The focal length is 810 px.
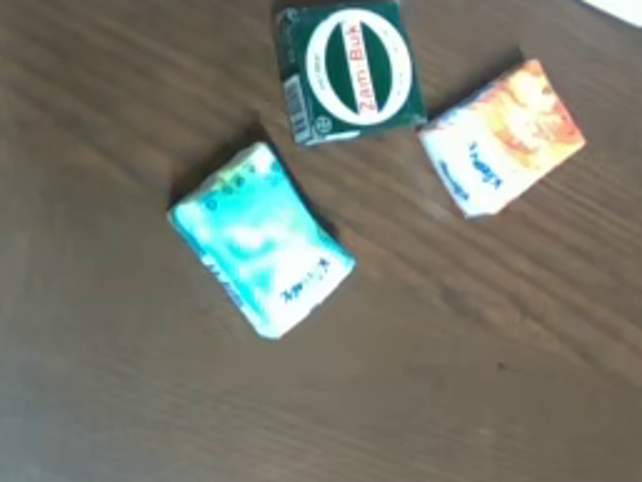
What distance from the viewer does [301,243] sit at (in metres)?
0.367

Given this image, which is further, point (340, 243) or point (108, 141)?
point (340, 243)

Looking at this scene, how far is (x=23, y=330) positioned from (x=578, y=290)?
301 millimetres

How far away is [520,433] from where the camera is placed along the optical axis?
44.8cm

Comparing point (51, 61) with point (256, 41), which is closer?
point (51, 61)

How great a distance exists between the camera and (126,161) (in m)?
0.370

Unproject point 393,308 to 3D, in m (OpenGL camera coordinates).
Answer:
(0.036, -0.035, -0.422)

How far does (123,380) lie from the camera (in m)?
0.362

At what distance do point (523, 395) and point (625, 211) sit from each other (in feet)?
0.422

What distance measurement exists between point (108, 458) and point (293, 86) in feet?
0.635

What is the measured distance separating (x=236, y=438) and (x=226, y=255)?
0.090 metres

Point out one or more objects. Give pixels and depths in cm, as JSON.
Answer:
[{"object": "teal packet", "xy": [263, 238], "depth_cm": 36.0}, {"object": "orange packet", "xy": [503, 138], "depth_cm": 42.4}, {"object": "dark green round-label packet", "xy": [345, 71], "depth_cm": 39.2}]

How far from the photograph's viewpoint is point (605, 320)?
1.567 feet

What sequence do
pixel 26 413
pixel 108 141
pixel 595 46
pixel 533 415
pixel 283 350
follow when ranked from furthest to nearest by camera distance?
pixel 595 46, pixel 533 415, pixel 283 350, pixel 108 141, pixel 26 413

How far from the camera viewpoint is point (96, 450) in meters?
0.355

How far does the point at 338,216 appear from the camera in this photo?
41.3 cm

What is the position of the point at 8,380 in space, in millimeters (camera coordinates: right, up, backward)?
(-136, -61, -341)

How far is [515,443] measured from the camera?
1.463 ft
